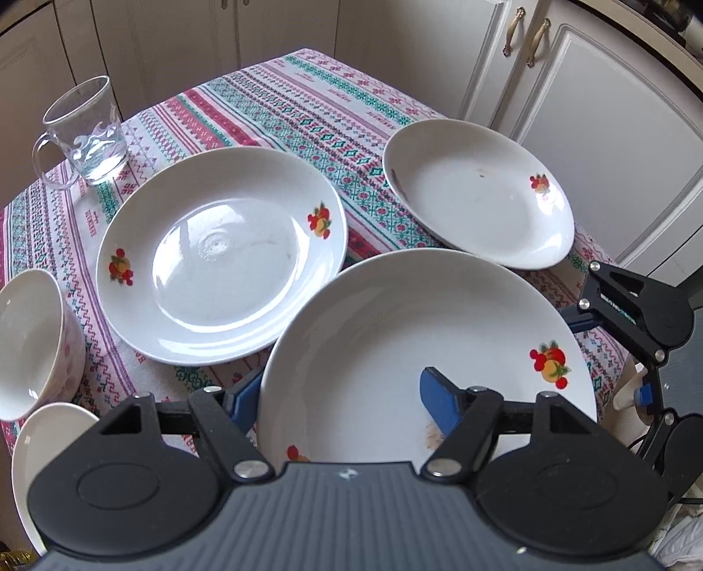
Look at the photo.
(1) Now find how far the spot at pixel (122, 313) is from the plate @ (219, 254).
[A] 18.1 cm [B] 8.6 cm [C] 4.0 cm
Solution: B
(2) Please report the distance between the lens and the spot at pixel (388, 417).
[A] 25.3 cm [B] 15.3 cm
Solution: B
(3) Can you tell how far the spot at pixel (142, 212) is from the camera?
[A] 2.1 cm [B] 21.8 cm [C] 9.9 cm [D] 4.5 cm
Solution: B
